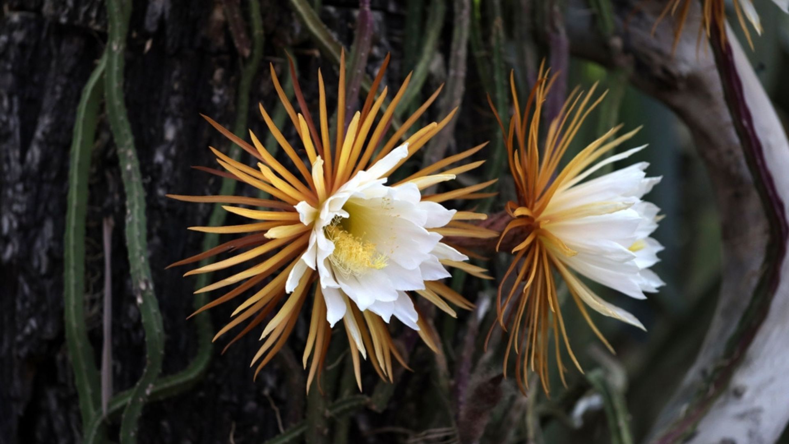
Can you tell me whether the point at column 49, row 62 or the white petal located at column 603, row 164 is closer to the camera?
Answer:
The white petal located at column 603, row 164
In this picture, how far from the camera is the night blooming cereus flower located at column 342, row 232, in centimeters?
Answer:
77.6 cm
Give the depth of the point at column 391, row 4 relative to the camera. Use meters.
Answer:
1.007 m
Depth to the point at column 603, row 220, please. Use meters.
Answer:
0.775 m
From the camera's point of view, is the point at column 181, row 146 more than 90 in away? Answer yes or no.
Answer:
No
